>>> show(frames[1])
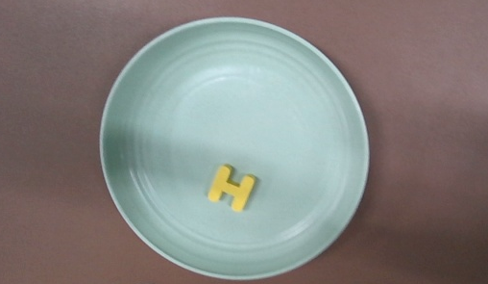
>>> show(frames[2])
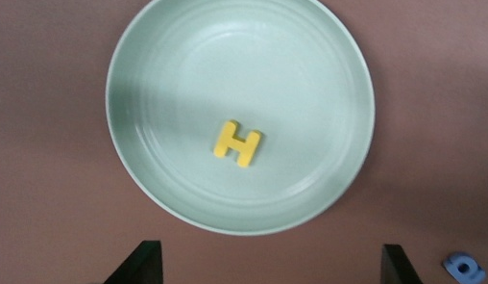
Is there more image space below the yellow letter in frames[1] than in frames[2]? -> no
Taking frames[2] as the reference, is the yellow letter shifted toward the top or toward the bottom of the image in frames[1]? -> toward the bottom
